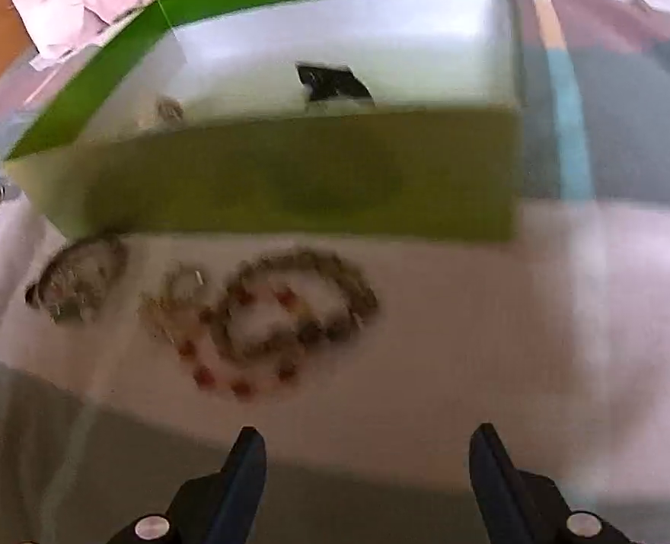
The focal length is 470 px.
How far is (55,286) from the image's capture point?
0.251 meters

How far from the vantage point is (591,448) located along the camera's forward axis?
135mm

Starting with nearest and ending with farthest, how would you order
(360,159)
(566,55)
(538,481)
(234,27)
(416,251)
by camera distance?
(538,481), (360,159), (416,251), (566,55), (234,27)

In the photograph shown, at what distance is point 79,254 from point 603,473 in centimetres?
29.3

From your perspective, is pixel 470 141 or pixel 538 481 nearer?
pixel 538 481

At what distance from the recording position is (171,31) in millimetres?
350

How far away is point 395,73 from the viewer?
28.6 centimetres

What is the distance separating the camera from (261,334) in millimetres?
195

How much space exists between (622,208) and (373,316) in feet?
0.416

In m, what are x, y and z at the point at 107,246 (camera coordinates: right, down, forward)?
(-0.135, -0.017, 0.256)

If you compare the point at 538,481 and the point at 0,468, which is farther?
the point at 0,468

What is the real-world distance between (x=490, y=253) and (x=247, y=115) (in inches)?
4.44

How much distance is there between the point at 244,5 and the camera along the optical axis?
32.1 cm

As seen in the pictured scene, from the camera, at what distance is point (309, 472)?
156mm

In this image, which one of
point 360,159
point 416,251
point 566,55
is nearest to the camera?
point 360,159

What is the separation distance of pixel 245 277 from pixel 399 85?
0.514 ft

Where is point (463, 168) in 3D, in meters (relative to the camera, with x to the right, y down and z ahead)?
(0.046, -0.038, 0.162)

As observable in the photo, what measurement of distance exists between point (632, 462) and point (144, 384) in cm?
20.1

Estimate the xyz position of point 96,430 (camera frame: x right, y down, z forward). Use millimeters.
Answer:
(-112, 70, 187)

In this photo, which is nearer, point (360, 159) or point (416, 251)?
point (360, 159)

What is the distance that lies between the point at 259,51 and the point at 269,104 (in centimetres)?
9.2

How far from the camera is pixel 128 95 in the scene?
12.53 inches

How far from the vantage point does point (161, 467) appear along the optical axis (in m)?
0.169
